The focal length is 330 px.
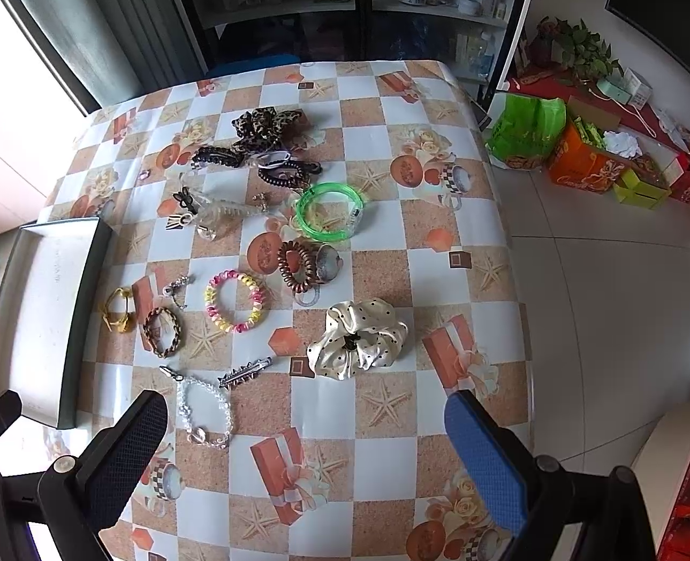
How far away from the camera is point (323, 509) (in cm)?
26.6

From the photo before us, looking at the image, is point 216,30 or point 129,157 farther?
point 216,30

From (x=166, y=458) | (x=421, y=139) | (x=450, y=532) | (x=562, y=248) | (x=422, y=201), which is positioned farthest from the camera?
(x=562, y=248)

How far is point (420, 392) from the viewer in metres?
0.309

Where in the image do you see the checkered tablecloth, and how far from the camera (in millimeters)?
[420, 267], 355 millimeters

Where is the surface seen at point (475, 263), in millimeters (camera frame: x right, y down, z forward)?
(147, -21, 350)

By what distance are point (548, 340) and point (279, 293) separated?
3.007ft

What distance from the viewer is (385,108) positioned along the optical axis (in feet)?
1.456

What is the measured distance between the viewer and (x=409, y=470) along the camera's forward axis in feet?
0.920

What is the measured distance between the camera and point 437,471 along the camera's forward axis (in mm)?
279

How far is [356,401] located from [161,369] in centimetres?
21.0

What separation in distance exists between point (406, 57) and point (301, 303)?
903 millimetres

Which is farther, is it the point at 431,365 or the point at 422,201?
the point at 422,201

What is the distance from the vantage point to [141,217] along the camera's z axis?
0.387 metres

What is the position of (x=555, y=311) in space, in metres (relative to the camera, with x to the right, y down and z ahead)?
(0.697, 0.090, 0.922)

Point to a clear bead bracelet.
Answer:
(203, 410)

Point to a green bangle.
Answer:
(328, 210)

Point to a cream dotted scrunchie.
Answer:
[359, 338]

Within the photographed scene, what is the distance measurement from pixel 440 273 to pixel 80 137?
0.706 meters

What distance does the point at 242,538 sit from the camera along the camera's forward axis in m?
0.250

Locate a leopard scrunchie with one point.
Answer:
(262, 128)

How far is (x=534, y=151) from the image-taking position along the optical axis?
38.76 inches
